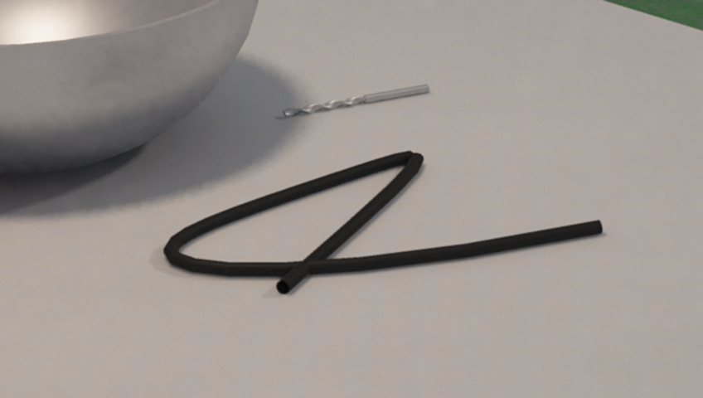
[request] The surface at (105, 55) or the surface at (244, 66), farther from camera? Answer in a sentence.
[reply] In this photo, of the surface at (105, 55) and the surface at (244, 66), the more distant one is the surface at (244, 66).
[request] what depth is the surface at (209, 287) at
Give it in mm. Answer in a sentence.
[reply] Relative to the camera, the surface at (209, 287) sits at a depth of 932 mm.
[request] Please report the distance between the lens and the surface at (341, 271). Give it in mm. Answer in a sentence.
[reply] The distance between the camera and the surface at (341, 271) comes out to 937 mm.
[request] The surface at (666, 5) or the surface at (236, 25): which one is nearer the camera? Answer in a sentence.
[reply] For the surface at (666, 5) versus the surface at (236, 25), closer to the camera is the surface at (236, 25).
